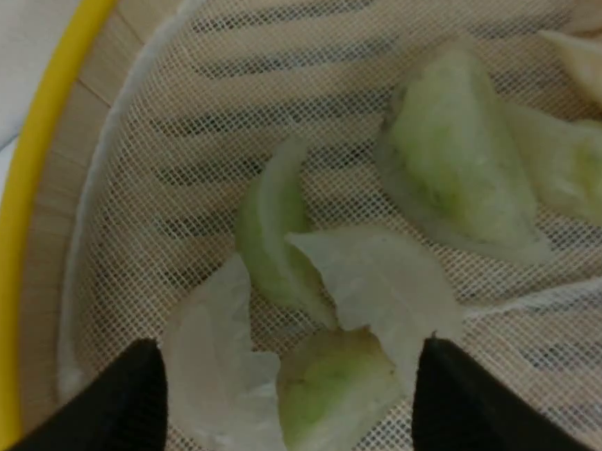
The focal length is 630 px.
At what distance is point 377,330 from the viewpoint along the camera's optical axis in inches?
5.62

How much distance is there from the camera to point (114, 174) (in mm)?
172

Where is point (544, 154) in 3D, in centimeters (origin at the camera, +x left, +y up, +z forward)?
(-6.0, 1.8, 15.8)

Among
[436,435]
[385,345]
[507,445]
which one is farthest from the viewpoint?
[385,345]

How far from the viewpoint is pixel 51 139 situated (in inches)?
5.47

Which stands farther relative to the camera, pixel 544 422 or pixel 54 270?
pixel 54 270

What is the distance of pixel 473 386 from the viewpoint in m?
0.094

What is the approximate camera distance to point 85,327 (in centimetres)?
17.1

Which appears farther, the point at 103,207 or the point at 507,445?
the point at 103,207

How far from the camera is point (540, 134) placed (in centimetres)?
15.7

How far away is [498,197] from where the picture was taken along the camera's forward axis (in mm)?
148

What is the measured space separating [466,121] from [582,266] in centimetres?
5.1

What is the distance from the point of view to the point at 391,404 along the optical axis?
5.73 inches

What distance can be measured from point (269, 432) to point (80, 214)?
7.7 centimetres

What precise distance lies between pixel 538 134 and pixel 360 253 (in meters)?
0.055

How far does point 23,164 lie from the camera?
136 mm

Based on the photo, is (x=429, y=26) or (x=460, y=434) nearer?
(x=460, y=434)

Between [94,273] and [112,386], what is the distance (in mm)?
85

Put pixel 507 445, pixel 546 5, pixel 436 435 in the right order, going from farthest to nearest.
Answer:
pixel 546 5 → pixel 436 435 → pixel 507 445

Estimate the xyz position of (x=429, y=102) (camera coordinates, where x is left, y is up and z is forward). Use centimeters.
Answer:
(-3.1, 3.0, 15.5)

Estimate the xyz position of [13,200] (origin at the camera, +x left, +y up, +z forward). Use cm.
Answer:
(6.3, 0.5, 13.6)
